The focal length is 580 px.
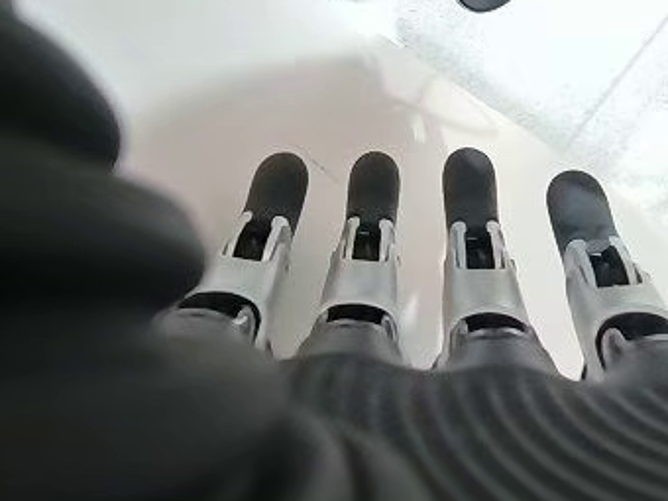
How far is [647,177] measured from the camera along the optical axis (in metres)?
0.525

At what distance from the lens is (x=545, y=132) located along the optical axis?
0.533 meters

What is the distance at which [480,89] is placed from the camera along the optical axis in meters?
0.535

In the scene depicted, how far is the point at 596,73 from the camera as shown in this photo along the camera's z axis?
0.504m

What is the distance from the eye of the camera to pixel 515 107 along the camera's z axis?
53.3cm

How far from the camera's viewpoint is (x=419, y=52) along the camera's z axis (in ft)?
1.769

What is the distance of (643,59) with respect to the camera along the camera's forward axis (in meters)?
0.490

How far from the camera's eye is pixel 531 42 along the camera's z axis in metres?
0.509
